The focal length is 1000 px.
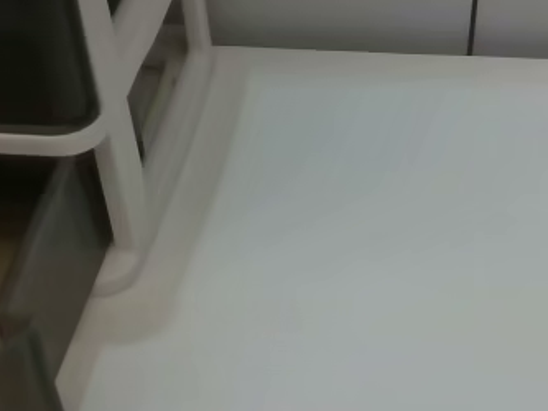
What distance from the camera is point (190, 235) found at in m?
0.524

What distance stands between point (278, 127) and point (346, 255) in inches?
4.29

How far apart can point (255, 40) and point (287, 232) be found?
19.2 centimetres

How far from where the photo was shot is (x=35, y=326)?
1.293 ft

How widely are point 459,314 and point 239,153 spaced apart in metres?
0.165

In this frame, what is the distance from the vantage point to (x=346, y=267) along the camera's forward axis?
0.504 m

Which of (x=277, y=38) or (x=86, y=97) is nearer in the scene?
(x=86, y=97)

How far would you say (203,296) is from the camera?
49.4 centimetres

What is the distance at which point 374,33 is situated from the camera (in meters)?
0.659

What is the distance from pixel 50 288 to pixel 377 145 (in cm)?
21.7

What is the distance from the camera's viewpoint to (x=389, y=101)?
602mm

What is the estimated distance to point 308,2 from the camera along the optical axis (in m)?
0.649

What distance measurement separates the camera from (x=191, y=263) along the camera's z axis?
1.672 feet

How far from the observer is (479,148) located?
567mm

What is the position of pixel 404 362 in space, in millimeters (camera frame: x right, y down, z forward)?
(60, 73, 458)

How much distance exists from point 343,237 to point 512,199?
0.317 ft

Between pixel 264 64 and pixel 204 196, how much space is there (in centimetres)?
12.3

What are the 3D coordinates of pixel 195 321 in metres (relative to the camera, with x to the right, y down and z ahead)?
(-0.038, 0.056, 0.483)

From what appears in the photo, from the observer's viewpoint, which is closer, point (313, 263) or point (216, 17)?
point (313, 263)

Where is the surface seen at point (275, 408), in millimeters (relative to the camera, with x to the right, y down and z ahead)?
(0, 90, 443)
